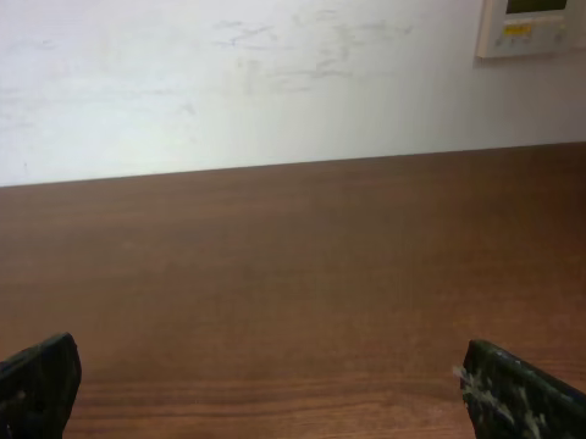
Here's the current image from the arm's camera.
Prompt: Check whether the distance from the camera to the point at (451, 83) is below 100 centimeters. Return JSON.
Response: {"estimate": true}

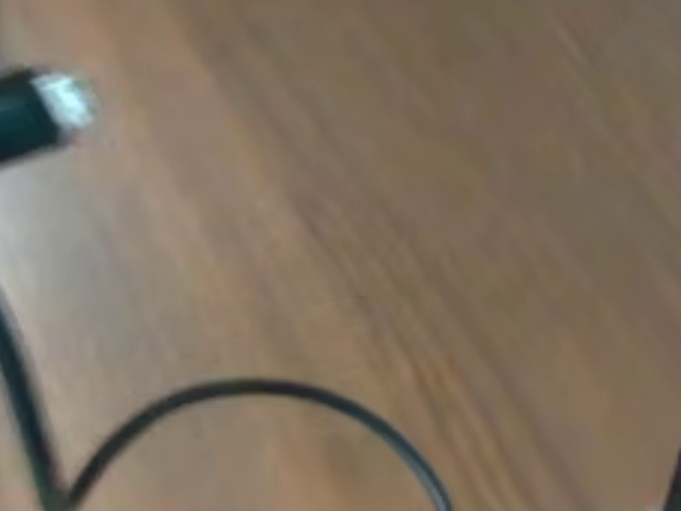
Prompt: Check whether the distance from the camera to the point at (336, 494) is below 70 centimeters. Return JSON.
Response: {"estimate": true}

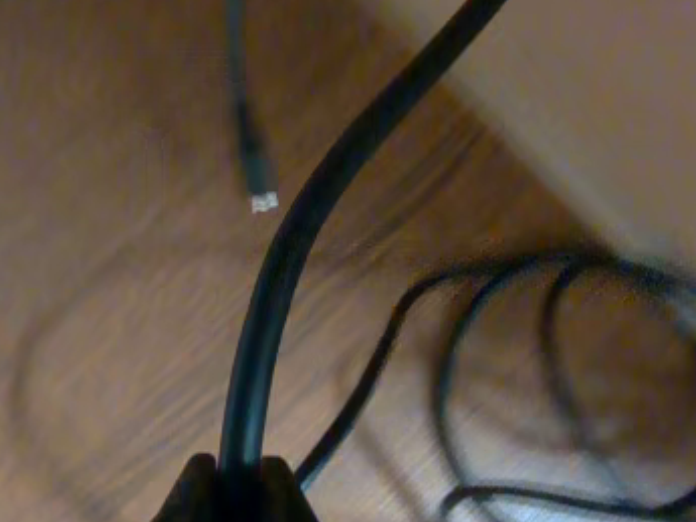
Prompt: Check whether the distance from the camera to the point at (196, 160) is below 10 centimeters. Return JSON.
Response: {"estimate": false}

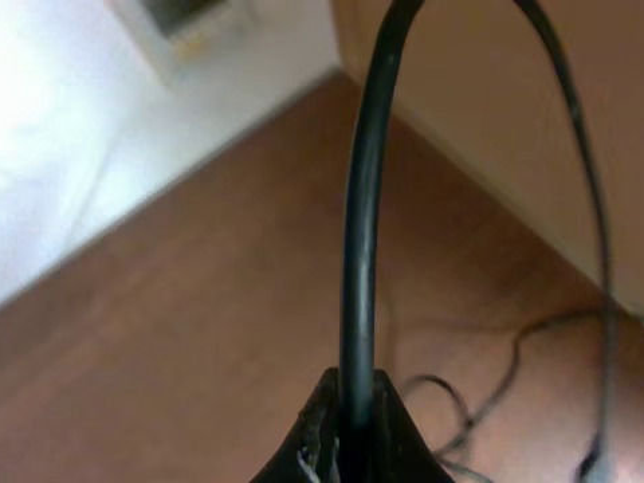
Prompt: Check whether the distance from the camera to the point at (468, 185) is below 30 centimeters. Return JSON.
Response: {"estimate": false}

